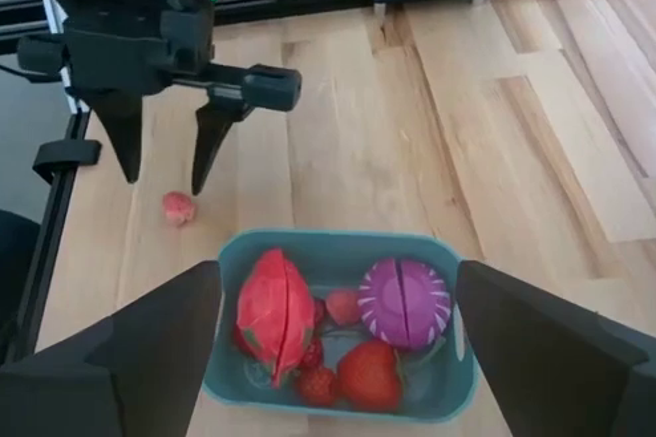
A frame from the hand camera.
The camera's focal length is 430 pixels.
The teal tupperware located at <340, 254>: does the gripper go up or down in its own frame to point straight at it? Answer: down
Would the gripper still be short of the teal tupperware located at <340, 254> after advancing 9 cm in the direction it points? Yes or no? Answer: yes
